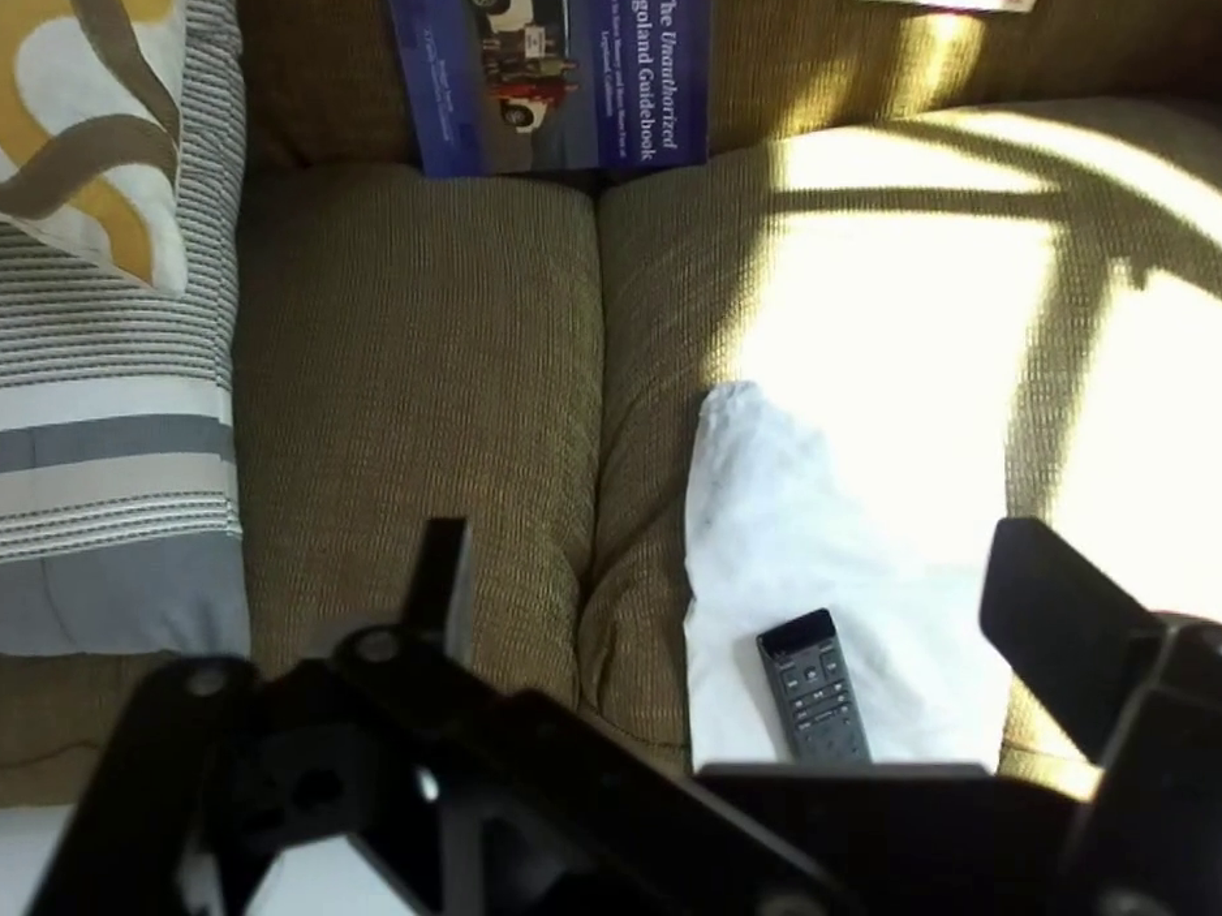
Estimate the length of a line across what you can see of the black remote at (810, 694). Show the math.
Real size ≈ 4.5 cm
Opposite edges: (778, 705), (850, 683)
Size in the image = √((850 − 778)² + (705 − 683)²) = 75 px
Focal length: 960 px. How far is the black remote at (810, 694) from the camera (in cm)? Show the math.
Distance = focal length × real size ÷ size in the image = 960 × 4.5 ÷ 75 = 57.6 cm
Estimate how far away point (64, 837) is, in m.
0.09
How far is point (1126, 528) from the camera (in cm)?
53.8
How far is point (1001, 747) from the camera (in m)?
0.58
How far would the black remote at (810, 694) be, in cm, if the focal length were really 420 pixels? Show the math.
Distance = focal length × real size ÷ size in the image = 420 × 4.5 ÷ 75 = 25.2 cm
